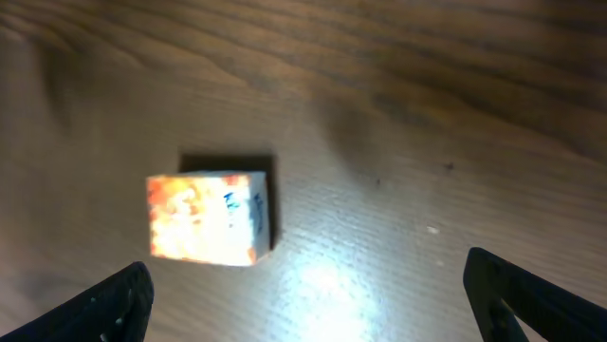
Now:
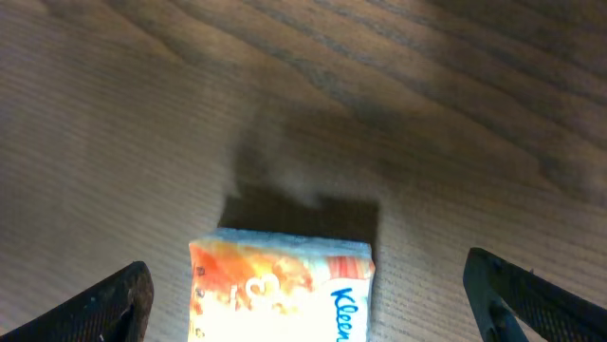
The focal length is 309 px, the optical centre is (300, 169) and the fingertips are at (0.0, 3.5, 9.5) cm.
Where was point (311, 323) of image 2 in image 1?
[213, 217]
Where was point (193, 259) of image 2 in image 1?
[147, 186]
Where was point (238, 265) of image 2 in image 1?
[172, 186]
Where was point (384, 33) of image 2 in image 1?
[260, 24]
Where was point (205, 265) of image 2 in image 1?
[154, 189]
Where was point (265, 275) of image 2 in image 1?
[187, 190]
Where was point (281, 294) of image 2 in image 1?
[196, 200]
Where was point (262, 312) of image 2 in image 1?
[185, 212]
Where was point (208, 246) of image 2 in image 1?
[156, 177]
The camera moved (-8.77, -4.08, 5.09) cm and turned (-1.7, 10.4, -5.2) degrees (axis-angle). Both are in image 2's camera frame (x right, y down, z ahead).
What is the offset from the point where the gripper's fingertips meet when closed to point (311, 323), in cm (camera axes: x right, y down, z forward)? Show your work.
Match in image 1: (213, 217)
Lens distortion: small
With the camera's turn undone = (213, 217) rotated by (1.7, -10.4, 5.2) degrees = (145, 200)
Parallax in x = 145 - 311 = -166 px
Pixels from centre = 145 - 300 = -155 px
Depth = (focal length * move right - pixels from centre * move ahead) / parallax = (309 * (-8.77) - (-155) * 5.09) / (-166) = (-2709.93 - (-788.95)) / (-166) = -1920.98 / (-166) = 11.6 cm
Right of the camera = (x - centre x) * depth / focal length = (311 - 300) * 11.6 / 309 = 0.4 cm
Down from the camera = (y - centre y) * depth / focal length = (323 - 169) * 11.6 / 309 = 5.8 cm
Offset = (right, down, depth) - fingertips = (0.4, 5.8, 11.6) - (0.0, 3.5, 9.5) = (0.4, 2.3, 2.1) cm
Between the fingers? no
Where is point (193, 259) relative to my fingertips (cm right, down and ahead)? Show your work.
Match in image 1: (147, 186)
Lens distortion: small
With the camera's turn undone = (147, 186) rotated by (1.7, -10.4, 5.2) degrees = (69, 160)
Parallax in x = 69 - 193 = -124 px
Pixels from centre = 69 - 300 = -231 px
Depth = (focal length * move right - pixels from centre * move ahead) / parallax = (309 * (-8.77) - (-231) * 5.09) / (-124) = (-2709.93 - (-1175.79)) / (-124) = -1534.14 / (-124) = 12.4 cm
Right of the camera = (x - centre x) * depth / focal length = (193 - 300) * 12.4 / 309 = -4.3 cm
Down from the camera = (y - centre y) * depth / focal length = (259 - 169) * 12.4 / 309 = 3.6 cm
Offset = (right, down, depth) - fingertips = (-4.3, 3.6, 12.4) - (0.0, 3.5, 9.5) = (-4.3, 0.1, 2.9) cm
Between the fingers? no
